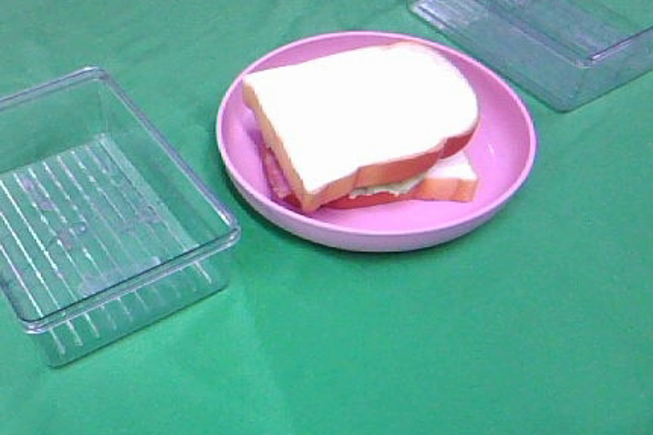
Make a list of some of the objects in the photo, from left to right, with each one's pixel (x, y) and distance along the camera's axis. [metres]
sandwich: [365, 126]; 0.473 m
pink plate: [503, 147]; 0.509 m

